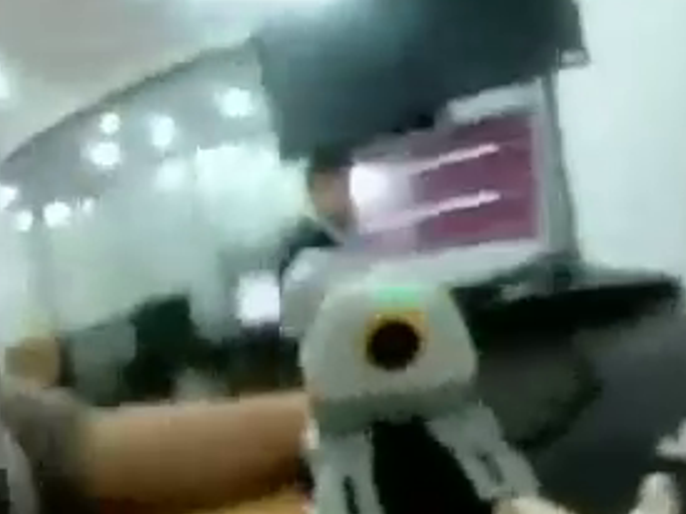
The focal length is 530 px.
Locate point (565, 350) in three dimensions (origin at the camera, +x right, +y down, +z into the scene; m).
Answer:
(0.259, 0.107, 0.575)

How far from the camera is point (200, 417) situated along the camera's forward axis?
0.339 meters

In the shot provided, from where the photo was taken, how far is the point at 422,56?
2.681ft

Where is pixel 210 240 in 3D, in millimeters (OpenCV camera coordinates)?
(-781, -118, 3059)

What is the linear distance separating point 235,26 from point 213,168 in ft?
2.862

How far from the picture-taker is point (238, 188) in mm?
3048

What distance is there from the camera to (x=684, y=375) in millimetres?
366

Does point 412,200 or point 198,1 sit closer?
point 412,200

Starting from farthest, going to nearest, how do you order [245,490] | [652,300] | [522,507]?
[652,300]
[245,490]
[522,507]

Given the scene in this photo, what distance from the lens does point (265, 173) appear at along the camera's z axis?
301.4 cm

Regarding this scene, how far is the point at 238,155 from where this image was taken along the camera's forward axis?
10.047 ft

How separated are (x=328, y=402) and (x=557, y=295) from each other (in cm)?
117.6

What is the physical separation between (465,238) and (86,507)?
26.30 inches

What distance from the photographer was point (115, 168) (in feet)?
10.523

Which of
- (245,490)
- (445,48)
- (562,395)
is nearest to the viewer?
(245,490)

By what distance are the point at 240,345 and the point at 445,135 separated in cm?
180.5

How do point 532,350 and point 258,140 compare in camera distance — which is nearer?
point 532,350

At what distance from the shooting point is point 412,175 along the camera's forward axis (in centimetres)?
91.9

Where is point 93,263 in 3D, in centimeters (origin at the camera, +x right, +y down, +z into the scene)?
(-165.2, -4.5, 321.5)

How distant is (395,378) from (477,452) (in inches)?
1.90

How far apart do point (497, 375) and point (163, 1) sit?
314.9 centimetres

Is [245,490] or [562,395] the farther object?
[562,395]

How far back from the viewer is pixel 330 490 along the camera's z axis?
0.657 feet
